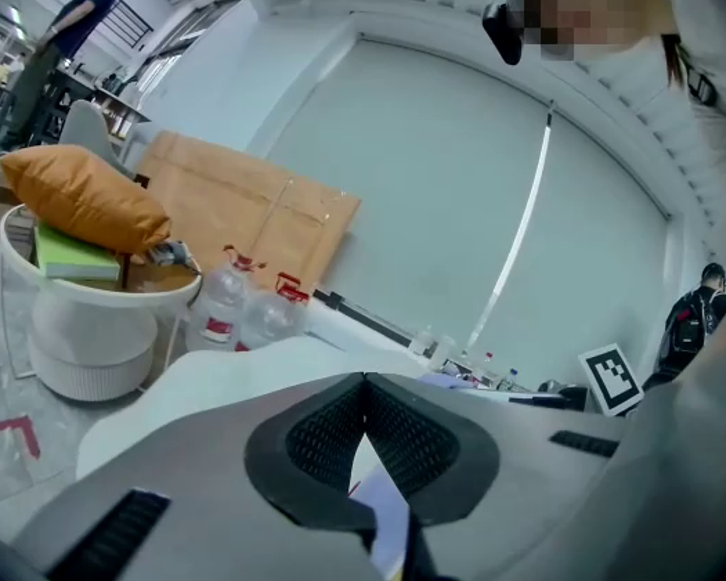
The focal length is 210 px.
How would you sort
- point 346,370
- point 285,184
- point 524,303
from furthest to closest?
1. point 524,303
2. point 285,184
3. point 346,370

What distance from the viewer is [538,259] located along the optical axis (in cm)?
112.5

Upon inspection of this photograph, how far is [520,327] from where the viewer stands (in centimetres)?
116.2

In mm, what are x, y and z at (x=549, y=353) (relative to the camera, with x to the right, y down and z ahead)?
(1272, 458, 1136)

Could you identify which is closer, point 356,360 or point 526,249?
point 356,360

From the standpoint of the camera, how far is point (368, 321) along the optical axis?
4.313 ft

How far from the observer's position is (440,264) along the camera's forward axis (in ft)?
3.97

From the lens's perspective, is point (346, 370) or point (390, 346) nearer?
point (346, 370)

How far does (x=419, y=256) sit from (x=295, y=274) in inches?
28.58

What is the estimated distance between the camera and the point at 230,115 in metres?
1.11

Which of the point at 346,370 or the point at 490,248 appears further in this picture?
the point at 490,248

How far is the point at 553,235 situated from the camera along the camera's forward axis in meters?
1.10

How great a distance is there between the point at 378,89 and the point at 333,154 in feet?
2.25

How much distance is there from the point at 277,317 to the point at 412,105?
5.413 ft

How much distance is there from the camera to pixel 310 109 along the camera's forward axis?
1248mm

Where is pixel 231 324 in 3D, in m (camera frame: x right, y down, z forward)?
(-0.555, 0.152, 0.802)

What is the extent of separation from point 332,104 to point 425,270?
142.9 centimetres

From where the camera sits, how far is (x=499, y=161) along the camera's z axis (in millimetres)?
1119

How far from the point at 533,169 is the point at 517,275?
0.79 meters

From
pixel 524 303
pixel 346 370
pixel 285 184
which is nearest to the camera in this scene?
pixel 346 370

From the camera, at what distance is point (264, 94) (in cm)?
107.2

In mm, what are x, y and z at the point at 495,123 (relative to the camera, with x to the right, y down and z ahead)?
(984, -1202, 1098)

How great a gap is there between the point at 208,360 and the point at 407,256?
3.610 feet
